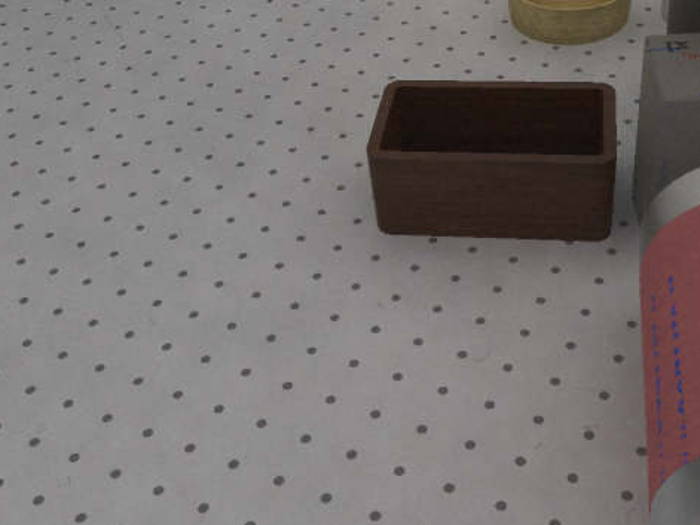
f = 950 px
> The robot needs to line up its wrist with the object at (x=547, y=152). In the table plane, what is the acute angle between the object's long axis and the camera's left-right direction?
11°
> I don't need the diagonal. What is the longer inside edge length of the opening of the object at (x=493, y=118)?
7.2 centimetres
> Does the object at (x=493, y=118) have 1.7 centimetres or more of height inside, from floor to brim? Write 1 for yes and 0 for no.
1
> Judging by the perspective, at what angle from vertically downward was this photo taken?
47°
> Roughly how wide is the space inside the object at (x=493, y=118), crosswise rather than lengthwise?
3.8 centimetres
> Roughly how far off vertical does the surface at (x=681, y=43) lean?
90°
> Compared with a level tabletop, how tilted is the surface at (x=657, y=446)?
75°
